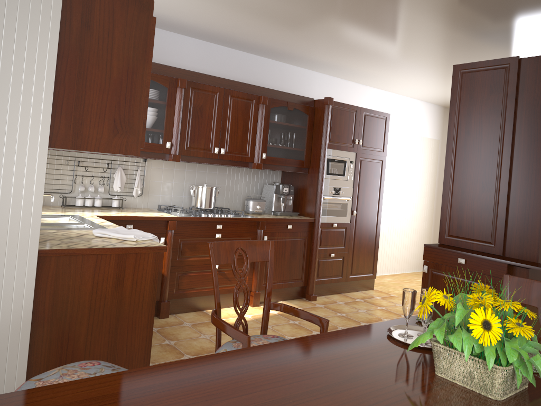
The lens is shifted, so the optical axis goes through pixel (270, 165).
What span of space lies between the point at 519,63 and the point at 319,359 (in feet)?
9.43

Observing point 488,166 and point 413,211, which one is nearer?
point 488,166

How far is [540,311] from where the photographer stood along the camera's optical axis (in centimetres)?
161

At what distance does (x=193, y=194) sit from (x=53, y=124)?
7.20ft

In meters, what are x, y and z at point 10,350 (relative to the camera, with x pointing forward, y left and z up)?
(1.88, 1.05, -0.75)

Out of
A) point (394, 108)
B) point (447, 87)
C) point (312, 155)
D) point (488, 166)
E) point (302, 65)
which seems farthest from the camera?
point (394, 108)

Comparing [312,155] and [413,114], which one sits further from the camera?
[413,114]

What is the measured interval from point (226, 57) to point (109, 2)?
8.32ft

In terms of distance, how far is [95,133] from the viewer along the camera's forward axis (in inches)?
85.5

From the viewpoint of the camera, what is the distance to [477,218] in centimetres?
340

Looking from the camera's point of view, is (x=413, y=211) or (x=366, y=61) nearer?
(x=366, y=61)

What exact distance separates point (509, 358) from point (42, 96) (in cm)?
187

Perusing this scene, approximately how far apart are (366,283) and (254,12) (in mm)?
3244

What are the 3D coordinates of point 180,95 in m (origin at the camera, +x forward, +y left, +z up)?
(3.87, 0.74, 0.58)

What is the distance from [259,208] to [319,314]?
113 centimetres

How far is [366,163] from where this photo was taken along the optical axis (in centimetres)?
515

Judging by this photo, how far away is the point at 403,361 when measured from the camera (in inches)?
50.0

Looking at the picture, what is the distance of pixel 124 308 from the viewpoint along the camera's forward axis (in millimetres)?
2270

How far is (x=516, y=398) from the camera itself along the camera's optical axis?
3.62ft

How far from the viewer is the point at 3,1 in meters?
1.73

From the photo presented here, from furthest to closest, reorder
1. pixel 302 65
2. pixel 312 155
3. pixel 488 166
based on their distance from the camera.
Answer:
pixel 302 65
pixel 312 155
pixel 488 166

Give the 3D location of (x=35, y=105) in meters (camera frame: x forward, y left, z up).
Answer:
(1.90, 0.96, 0.24)

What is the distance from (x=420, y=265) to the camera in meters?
6.81
